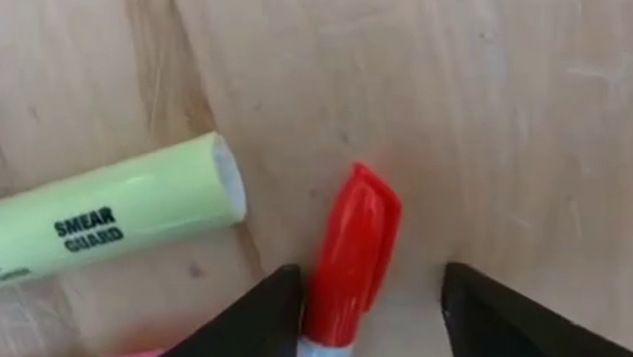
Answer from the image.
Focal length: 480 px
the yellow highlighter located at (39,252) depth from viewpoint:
7.7cm
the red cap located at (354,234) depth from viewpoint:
7.9cm
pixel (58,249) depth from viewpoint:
7.7cm
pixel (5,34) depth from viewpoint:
7.7cm
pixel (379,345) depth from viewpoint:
8.8cm
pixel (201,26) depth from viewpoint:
7.7cm
